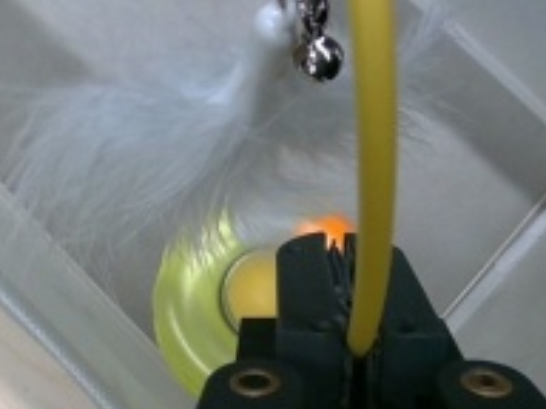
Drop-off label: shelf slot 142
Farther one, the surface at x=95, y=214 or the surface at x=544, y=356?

surface at x=95, y=214

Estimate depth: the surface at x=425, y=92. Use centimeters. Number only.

39

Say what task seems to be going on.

Handling a toy in a bin

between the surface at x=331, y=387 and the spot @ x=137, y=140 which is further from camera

spot @ x=137, y=140

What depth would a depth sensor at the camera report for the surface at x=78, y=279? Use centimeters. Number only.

35

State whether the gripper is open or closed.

The gripper looks closed, or nearly so.

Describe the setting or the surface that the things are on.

A pale grey bin or tray

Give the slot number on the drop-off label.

Slot 142

